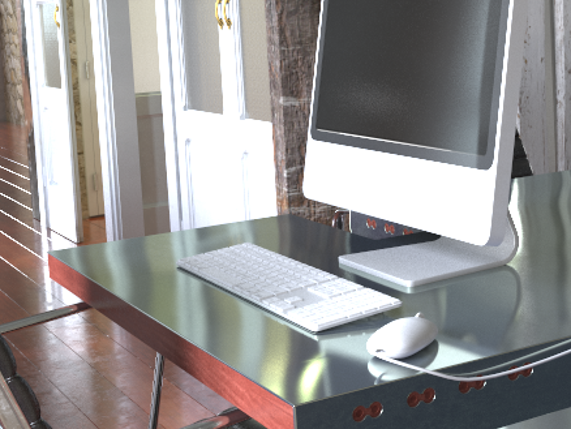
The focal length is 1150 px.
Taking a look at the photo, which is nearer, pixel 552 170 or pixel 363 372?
pixel 363 372

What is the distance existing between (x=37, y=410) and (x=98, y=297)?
17.6 inches

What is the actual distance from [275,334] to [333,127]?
0.46 m

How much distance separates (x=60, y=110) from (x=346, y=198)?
4.20 meters

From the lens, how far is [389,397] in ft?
3.74

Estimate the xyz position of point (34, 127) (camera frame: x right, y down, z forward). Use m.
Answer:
(-1.29, -0.46, 6.09)

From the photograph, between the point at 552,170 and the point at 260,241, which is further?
the point at 552,170

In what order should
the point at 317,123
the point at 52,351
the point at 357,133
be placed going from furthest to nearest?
1. the point at 52,351
2. the point at 317,123
3. the point at 357,133

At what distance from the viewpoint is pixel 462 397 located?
1.18 meters

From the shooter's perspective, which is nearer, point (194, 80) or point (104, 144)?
point (194, 80)

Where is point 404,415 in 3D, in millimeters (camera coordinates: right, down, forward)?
(118, 196, 1153)

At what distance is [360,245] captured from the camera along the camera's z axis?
5.73ft

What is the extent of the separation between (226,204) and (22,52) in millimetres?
2711

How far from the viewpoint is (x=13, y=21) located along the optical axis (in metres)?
11.5

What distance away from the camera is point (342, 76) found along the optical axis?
5.49ft

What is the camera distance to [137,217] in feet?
16.7

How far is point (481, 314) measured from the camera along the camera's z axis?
1337mm

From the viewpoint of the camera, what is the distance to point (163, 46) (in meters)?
4.24

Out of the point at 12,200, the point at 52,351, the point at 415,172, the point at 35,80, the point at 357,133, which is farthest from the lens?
the point at 12,200

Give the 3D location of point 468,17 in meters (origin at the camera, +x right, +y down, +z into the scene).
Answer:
(0.22, -0.24, 1.39)

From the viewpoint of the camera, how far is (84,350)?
3922mm

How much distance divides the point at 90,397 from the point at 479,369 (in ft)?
7.93

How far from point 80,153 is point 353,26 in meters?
4.76
